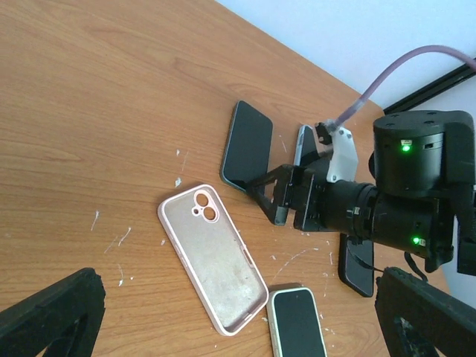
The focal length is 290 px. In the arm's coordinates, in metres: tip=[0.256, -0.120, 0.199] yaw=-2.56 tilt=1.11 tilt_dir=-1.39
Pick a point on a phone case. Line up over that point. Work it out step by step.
Phone case: pixel (210, 248)
Spot straight below the gripper: (90, 322)
Error right in the image ≈ 0.105 m
Error up in the image ≈ 0.078 m
Image right, in the arm's axes = (cos(yaw), sin(yaw)) = (cos(-2.56), sin(-2.56)) = (-0.836, -0.549)
Image up, in the arm's axes = (-sin(yaw), cos(yaw)) = (0.549, -0.836)
Move = error right × image right + error up × image up = 0.105 × (-0.836, -0.549) + 0.078 × (0.549, -0.836) = (-0.045, -0.123) m
Target = tip + move = (0.256, -0.120) + (-0.045, -0.123) = (0.211, -0.243) m
Length of the move = √((-0.045)² + (-0.123)²) = 0.131 m
Lined up already (within 0.02 m)? 0.131 ≥ 0.02, so no
